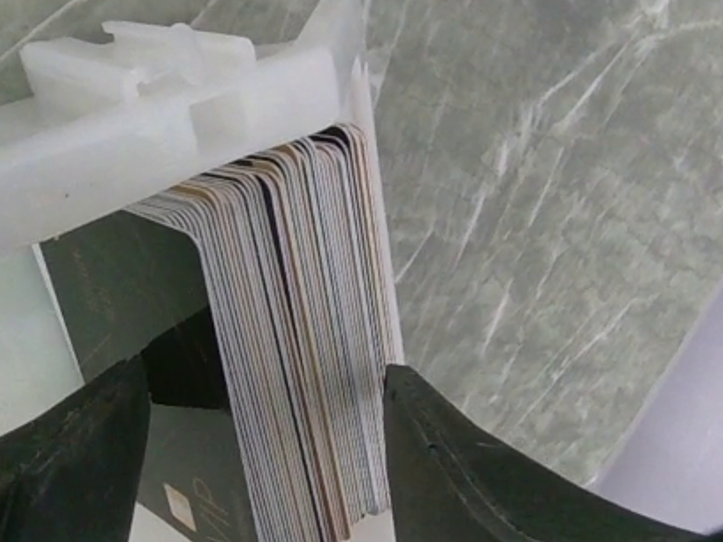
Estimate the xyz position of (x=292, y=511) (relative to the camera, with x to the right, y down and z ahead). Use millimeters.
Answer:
(-13, 46, 144)

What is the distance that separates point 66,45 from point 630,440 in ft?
1.04

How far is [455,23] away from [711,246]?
17.1 cm

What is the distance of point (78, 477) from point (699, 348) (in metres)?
0.34

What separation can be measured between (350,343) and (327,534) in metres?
0.04

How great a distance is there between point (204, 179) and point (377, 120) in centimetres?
9.0

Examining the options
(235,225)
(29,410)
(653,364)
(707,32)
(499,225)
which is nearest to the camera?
(235,225)

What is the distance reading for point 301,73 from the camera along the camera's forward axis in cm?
12.5

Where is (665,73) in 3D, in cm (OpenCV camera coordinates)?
(10.1, -6.6, 26.8)

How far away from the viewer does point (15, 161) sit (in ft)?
0.33

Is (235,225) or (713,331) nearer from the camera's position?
(235,225)

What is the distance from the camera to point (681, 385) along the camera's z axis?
1.227ft

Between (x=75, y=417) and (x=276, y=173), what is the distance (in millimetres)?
49

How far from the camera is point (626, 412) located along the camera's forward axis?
32.6 cm

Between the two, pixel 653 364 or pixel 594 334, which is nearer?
pixel 594 334

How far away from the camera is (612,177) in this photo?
0.885 feet

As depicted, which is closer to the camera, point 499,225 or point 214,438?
point 214,438

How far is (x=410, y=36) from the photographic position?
0.661ft

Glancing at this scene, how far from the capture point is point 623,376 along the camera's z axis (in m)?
0.31

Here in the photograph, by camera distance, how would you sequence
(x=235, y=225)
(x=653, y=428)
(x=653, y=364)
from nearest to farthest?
(x=235, y=225) < (x=653, y=364) < (x=653, y=428)

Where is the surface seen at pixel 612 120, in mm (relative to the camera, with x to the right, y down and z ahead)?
(81, -49, 260)

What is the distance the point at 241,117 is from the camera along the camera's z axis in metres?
0.12

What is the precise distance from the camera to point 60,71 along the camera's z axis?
13.3cm
